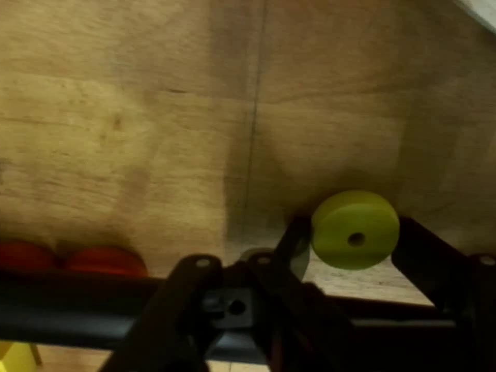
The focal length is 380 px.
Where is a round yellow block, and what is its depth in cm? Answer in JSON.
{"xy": [354, 217], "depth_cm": 15.1}
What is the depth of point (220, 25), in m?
0.12
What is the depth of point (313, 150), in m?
0.15
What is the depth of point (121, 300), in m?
0.15
